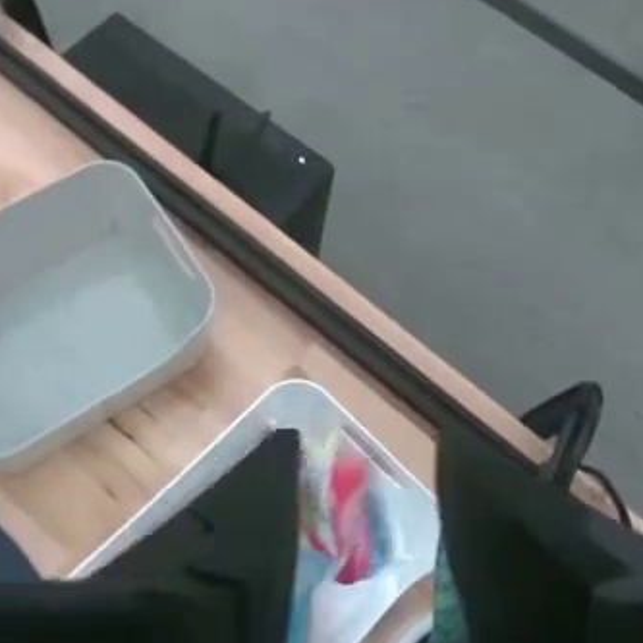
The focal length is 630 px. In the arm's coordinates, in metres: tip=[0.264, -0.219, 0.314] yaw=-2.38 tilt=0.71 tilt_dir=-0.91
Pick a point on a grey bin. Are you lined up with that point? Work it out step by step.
Grey bin: pixel (29, 323)
Spot straight below the gripper: (285, 541)
Gap right in the picture ≈ -0.187 m
Gap up in the picture ≈ 0.148 m
Picture right, in the arm's axes = (cos(yaw), sin(yaw)) = (cos(-2.38), sin(-2.38)) = (-0.724, -0.690)
Picture up, in the arm's axes = (-sin(yaw), cos(yaw)) = (0.690, -0.724)
Move = gap right × picture right + gap up × picture up = -0.187 × (-0.724, -0.690) + 0.148 × (0.690, -0.724) = (0.238, 0.022) m
Target = tip + move = (0.264, -0.219) + (0.238, 0.022) = (0.502, -0.197) m
Length of the move = √(0.238² + 0.022²) = 0.239 m
Lined up (within 0.02 m)? 0.239 ≥ 0.02, so no
